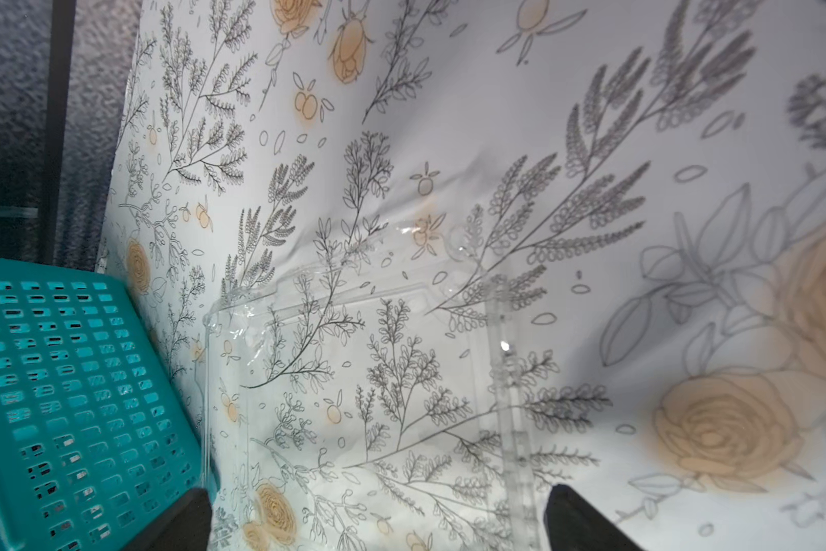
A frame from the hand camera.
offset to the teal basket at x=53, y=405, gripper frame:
Left: 189mm / down: 48mm / forward: 92mm.
